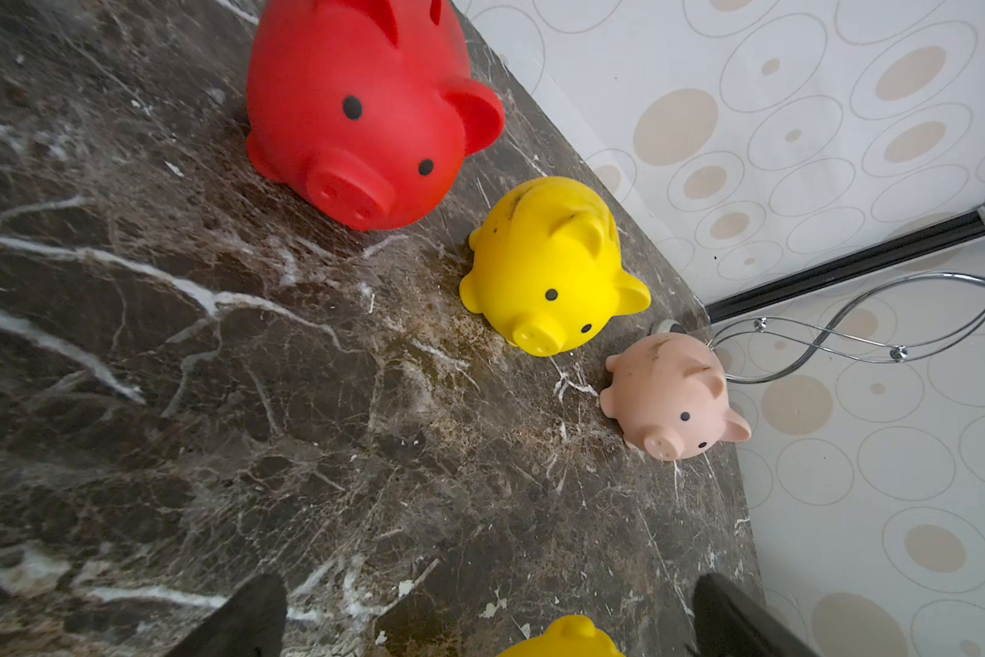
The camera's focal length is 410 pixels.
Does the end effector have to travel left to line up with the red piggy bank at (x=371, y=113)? yes
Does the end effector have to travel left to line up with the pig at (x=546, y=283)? no
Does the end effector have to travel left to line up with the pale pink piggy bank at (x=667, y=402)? no
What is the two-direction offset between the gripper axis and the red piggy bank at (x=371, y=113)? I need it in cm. It's 4.5 cm left and 9.8 cm up.
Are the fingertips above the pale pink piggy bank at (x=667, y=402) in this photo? No.
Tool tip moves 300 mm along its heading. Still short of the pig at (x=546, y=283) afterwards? no
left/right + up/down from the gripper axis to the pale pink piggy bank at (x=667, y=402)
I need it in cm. Go 15.7 cm right and 9.8 cm down.
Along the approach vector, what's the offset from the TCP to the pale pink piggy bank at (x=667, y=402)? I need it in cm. I'd say 23.9 cm.
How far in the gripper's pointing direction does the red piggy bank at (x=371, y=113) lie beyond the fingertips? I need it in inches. That'd be 4.9 in.
